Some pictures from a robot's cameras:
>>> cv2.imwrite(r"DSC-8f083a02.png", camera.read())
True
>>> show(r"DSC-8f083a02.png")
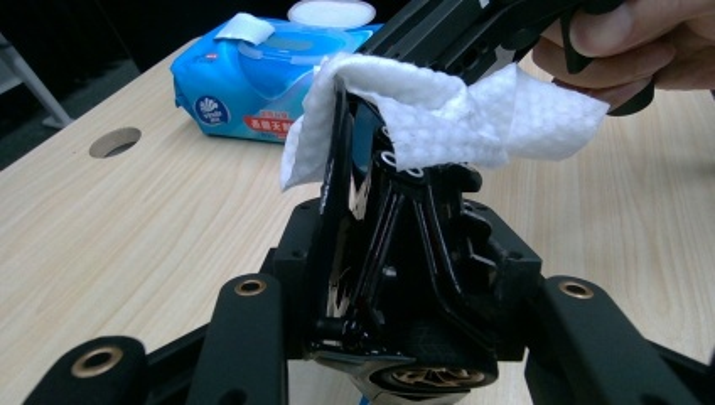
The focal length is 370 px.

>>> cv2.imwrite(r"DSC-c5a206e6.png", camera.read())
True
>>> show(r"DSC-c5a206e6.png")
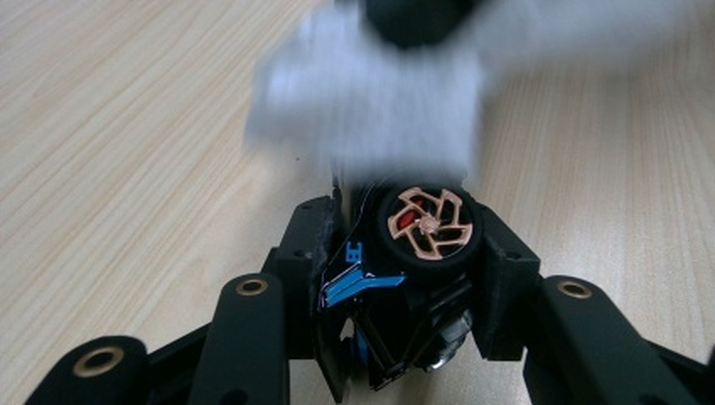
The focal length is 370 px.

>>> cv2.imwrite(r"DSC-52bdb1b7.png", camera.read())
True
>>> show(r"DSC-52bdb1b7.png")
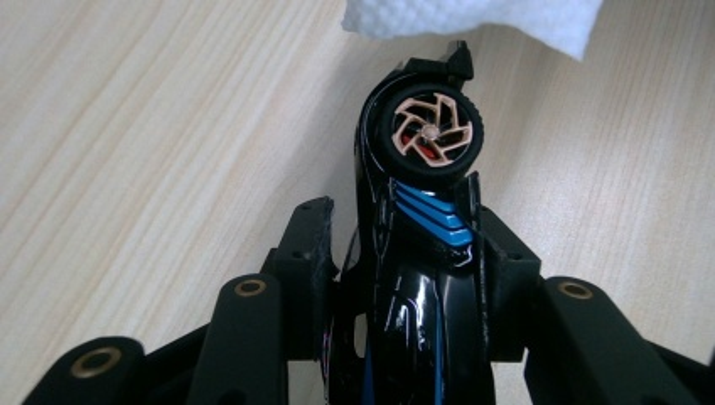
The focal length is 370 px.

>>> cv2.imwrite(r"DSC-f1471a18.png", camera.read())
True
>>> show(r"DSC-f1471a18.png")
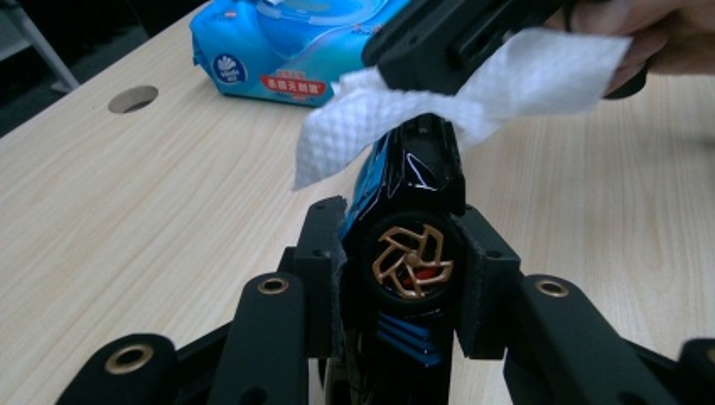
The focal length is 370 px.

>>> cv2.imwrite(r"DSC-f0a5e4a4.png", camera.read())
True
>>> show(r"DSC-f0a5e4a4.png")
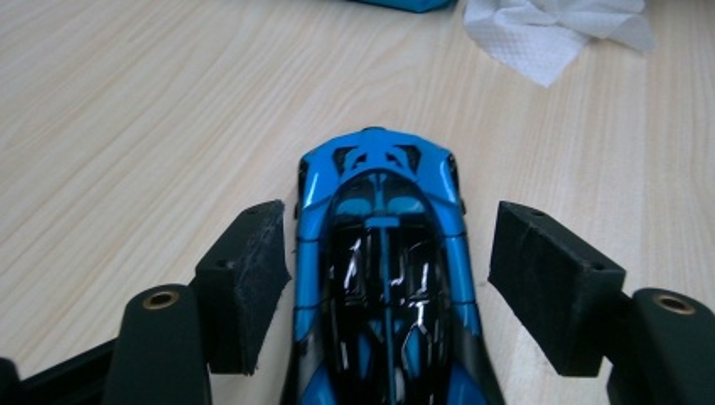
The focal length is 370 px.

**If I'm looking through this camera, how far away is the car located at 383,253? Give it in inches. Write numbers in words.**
five inches

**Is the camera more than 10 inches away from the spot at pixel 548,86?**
no

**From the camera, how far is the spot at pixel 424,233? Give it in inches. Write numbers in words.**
five inches

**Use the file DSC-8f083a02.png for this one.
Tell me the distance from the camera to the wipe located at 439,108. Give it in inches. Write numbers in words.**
three inches

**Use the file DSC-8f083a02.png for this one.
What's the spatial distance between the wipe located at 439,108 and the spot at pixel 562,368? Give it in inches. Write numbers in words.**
two inches

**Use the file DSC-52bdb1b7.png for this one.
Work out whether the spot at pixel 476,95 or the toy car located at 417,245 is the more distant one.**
the spot at pixel 476,95

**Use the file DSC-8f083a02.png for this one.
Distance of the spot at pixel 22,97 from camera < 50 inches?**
no

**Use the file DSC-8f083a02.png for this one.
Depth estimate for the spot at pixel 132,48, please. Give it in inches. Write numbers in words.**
fifty-one inches

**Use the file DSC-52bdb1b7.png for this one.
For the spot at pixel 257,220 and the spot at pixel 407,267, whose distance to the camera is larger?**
the spot at pixel 257,220

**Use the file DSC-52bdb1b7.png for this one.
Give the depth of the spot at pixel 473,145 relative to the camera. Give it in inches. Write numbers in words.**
three inches

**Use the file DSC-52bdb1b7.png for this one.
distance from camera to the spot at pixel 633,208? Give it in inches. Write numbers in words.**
five inches

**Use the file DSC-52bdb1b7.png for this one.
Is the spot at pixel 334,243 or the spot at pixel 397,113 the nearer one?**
the spot at pixel 397,113

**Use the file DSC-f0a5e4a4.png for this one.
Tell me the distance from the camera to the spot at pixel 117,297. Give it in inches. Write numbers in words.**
six inches

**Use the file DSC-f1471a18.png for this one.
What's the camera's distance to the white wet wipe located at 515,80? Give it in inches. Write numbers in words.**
four inches

